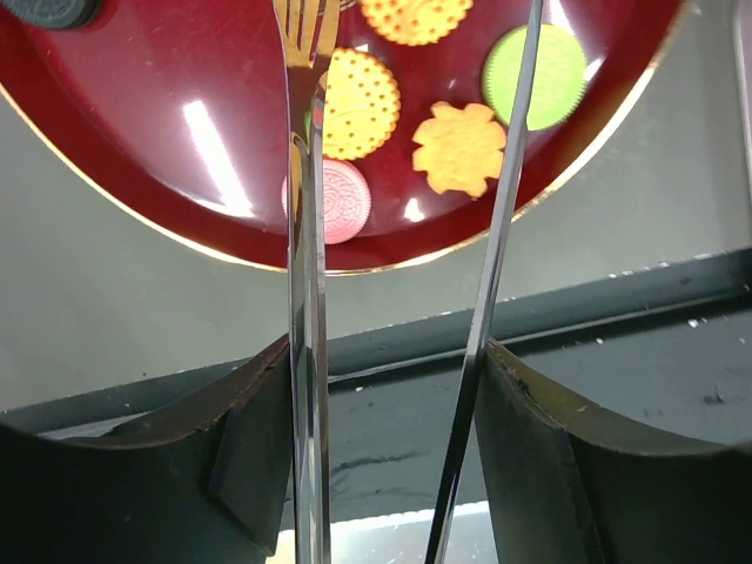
To pan the camera from the orange flower cookie located at (463,141) toward the pink cookie located at (346,187), which way should it turn, left or right? left
Suppose this picture is shown in an ordinary, unmirrored preview. Does the pink cookie located at (346,187) appear on the left or right side of the orange flower cookie located at (463,141)? left
